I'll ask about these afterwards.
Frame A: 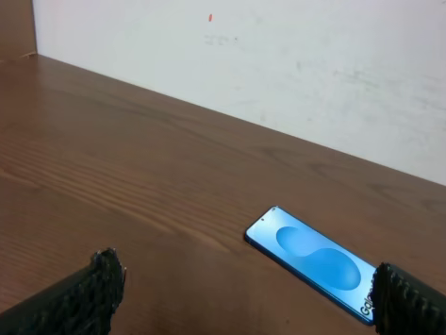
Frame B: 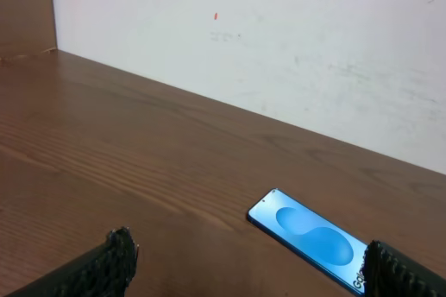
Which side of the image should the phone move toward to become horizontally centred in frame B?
left
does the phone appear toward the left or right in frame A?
right
